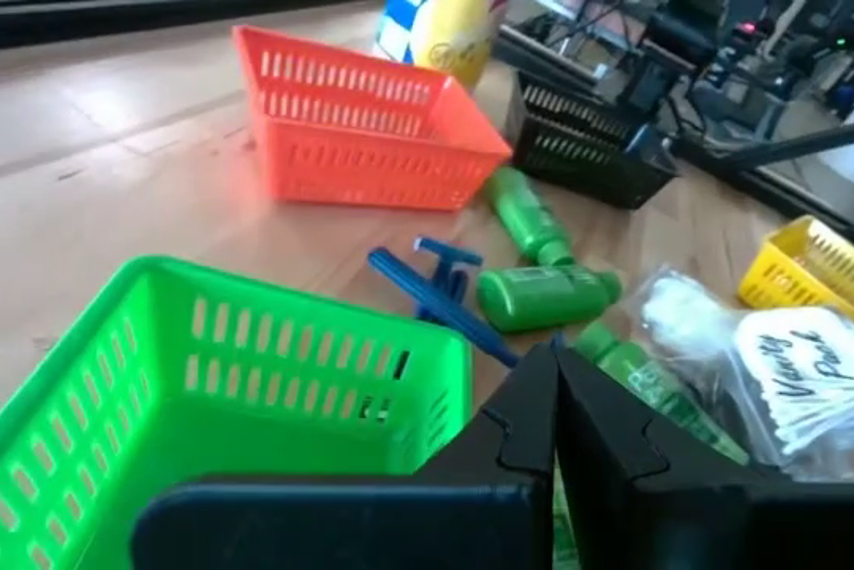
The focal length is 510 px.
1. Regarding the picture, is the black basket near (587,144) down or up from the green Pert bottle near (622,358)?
up
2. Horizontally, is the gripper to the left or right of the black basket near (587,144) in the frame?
left
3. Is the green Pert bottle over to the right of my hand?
yes
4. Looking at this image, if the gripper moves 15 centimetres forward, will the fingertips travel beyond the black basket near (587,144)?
no
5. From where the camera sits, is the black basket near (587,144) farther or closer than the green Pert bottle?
farther
